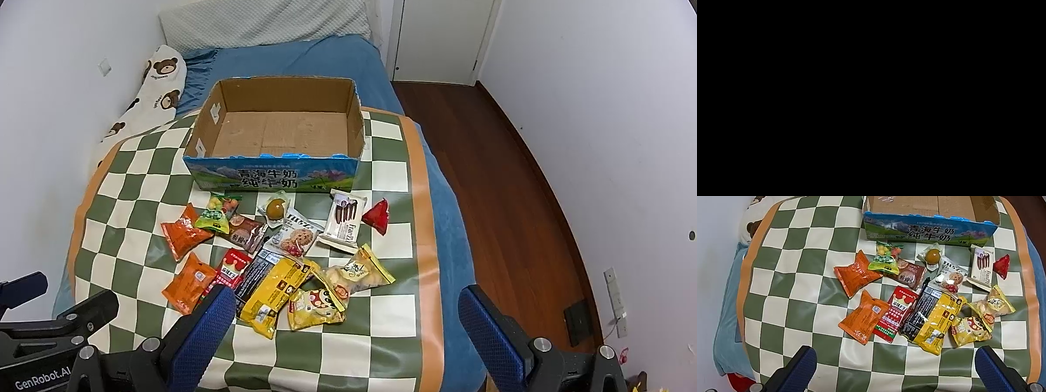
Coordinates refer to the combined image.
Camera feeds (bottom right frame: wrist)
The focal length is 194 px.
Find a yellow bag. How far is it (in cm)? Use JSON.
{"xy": [934, 325], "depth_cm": 41.5}
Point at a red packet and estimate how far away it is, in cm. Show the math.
Pixel: (897, 313)
Endpoints: (881, 337), (908, 288)
Size in the image = sqrt((908 - 881)^2 + (337 - 288)^2) = 56 px
Real size: about 13.3 cm
Depth = focal length * real size / size in the image = 194 * 13.3 / 56 = 46.1 cm
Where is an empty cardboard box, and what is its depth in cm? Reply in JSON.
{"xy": [925, 196], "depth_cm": 54.6}
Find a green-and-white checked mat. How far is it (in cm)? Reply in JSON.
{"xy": [792, 278], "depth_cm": 45.6}
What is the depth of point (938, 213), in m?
0.527
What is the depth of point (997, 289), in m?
0.454
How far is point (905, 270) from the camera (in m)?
0.477
